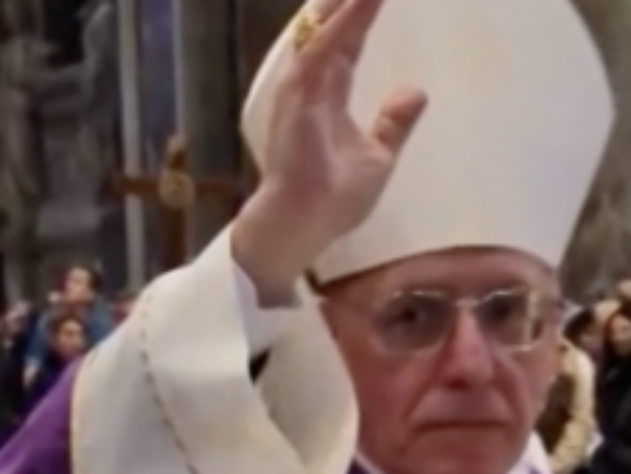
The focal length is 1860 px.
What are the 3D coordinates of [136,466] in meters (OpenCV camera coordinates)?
(-0.16, 0.21, 1.67)

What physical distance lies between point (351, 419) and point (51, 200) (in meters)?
14.9

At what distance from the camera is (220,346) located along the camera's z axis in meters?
1.65

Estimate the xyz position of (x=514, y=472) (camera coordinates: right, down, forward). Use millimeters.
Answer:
(225, 266, 2127)

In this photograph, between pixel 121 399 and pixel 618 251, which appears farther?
pixel 618 251

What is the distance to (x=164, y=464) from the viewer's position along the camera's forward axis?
167 cm

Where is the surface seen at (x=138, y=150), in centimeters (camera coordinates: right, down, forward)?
(-127, -62, 1332)

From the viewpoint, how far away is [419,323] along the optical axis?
1.94 meters

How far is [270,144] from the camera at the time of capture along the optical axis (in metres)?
1.63

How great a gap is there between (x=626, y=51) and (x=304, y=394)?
7974 millimetres

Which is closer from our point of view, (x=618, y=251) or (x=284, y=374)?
(x=284, y=374)

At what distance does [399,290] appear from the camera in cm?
193

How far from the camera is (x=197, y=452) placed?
1.66m

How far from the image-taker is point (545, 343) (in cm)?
198

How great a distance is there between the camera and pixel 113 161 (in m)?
15.1

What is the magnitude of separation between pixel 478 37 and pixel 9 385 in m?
7.43

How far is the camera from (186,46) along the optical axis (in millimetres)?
12540

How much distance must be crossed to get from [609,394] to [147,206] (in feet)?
20.6

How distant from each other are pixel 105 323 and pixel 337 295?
7590 millimetres

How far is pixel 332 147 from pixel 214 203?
10.2 m
